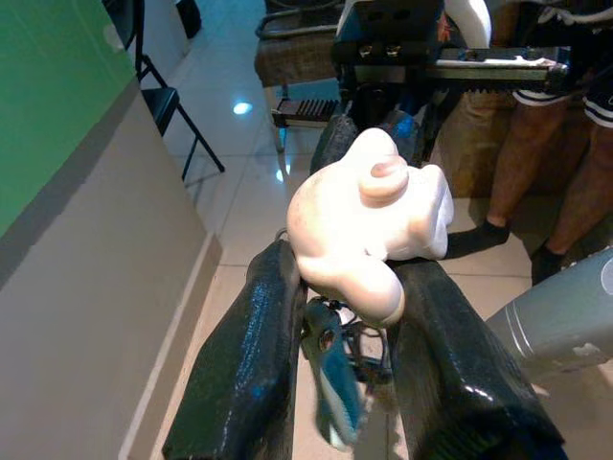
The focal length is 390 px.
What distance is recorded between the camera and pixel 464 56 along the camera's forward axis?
137 mm

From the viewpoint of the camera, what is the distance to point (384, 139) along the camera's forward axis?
0.101 meters

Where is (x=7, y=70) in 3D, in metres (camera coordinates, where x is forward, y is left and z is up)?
(0.507, 0.398, 0.214)

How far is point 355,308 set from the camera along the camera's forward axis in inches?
3.09

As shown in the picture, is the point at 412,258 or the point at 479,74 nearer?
the point at 412,258

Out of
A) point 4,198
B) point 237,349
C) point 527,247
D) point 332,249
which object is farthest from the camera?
point 527,247

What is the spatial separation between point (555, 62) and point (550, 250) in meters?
1.056

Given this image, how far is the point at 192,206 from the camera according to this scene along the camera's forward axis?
1022mm

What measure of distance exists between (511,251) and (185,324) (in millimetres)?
915

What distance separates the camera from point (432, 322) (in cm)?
6.8

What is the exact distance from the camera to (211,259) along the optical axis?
1.106 metres

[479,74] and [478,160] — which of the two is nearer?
[479,74]

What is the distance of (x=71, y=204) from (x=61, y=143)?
99 millimetres

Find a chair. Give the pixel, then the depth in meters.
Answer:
[163, 103], 1.118 meters

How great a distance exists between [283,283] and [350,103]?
0.097m

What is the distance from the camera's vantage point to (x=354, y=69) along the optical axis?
0.145 m

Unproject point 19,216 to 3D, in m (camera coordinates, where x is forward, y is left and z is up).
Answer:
(0.535, 0.403, 0.023)

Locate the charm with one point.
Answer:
(370, 224)

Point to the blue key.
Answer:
[335,384]

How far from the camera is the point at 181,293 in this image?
97.0 centimetres
